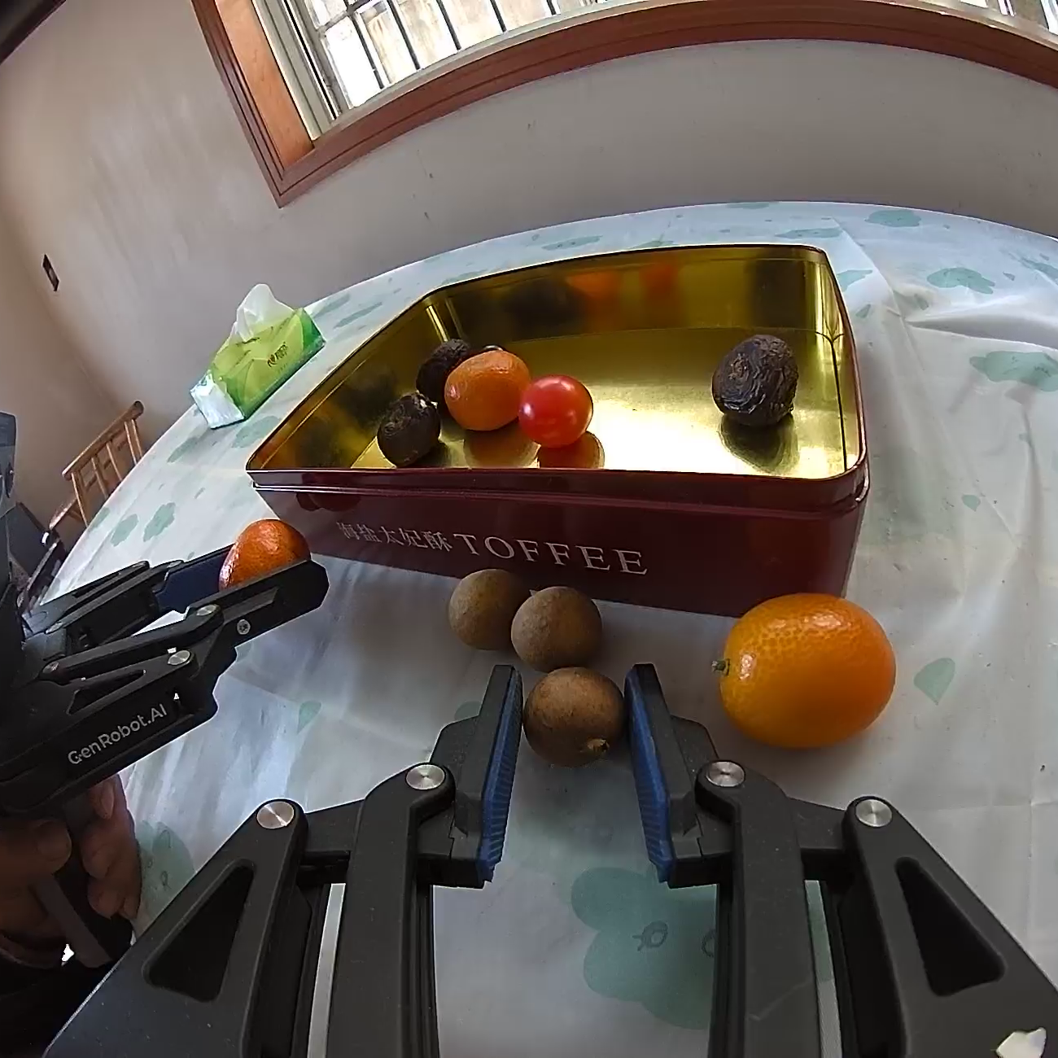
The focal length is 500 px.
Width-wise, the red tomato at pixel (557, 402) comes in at 29mm.
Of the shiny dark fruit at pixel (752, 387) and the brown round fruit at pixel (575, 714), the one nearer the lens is the brown round fruit.
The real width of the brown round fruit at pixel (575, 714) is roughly 22mm.
